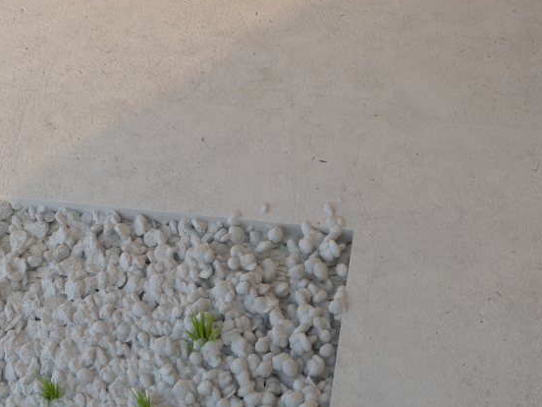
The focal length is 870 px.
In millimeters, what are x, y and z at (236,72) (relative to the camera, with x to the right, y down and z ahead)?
(-103, -385, 2588)

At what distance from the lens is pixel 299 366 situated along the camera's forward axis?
1.98 m

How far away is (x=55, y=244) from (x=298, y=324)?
695mm

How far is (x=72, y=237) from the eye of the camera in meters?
2.27

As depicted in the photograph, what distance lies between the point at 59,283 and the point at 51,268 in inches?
2.4

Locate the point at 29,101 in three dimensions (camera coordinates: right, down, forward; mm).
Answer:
(-706, -296, 2558)

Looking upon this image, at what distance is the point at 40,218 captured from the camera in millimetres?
2293

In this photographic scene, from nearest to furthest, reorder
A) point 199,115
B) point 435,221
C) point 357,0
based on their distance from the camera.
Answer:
point 435,221, point 199,115, point 357,0

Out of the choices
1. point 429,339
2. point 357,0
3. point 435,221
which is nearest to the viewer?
point 429,339

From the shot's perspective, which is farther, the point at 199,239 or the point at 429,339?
the point at 199,239

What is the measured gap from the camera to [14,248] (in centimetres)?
225

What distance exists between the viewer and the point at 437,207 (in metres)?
2.22

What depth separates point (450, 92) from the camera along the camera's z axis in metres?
2.48

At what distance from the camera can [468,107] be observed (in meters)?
2.44

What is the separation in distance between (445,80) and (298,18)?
0.51 m

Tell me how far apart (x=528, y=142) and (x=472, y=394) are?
2.58 ft

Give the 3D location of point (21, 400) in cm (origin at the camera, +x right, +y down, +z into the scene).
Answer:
(-57, 45, 196)

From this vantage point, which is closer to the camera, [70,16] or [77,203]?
[77,203]

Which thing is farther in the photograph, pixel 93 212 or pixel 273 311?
pixel 93 212

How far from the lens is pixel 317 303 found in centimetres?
207

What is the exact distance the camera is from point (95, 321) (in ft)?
6.78

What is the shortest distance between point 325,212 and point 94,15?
3.58ft

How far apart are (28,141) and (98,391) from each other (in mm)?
835
